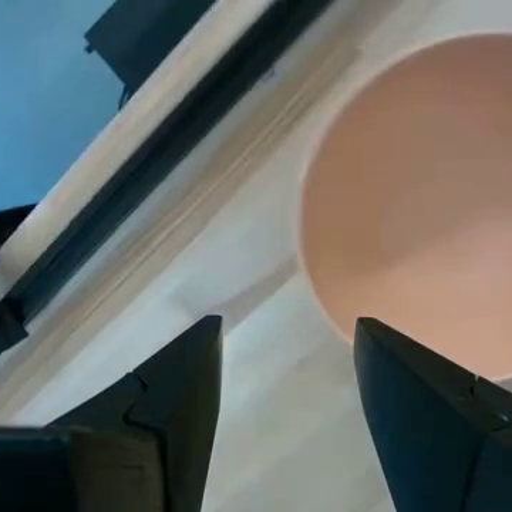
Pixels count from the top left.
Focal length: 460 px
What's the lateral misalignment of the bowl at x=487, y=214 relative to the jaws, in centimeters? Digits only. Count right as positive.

11.3

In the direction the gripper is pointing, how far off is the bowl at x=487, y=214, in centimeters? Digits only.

14.2

